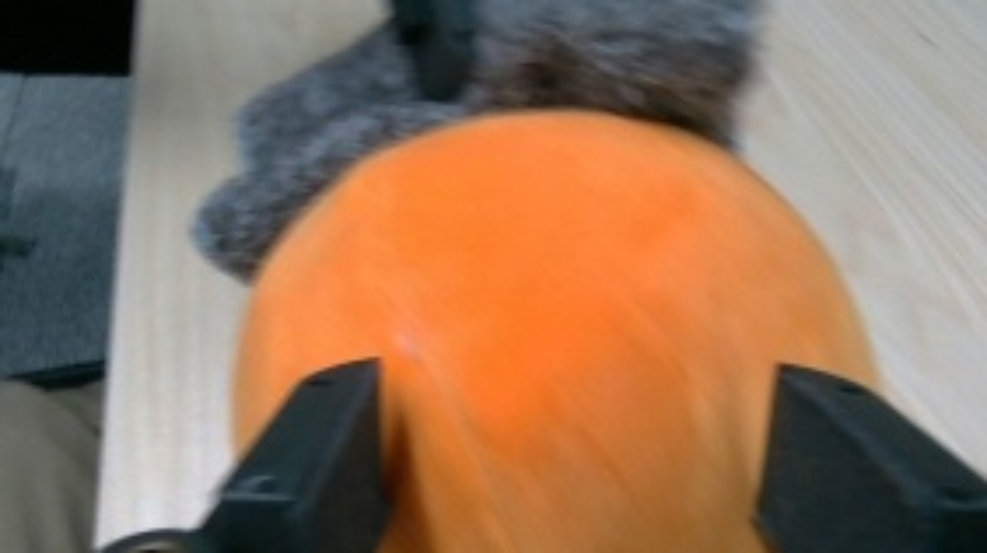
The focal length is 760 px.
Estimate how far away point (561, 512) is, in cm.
10.8
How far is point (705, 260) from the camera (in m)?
0.114
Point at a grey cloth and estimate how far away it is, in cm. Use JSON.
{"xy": [628, 47], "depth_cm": 14.0}
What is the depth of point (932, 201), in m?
0.272
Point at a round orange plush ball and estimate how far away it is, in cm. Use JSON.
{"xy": [579, 281], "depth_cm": 9.8}
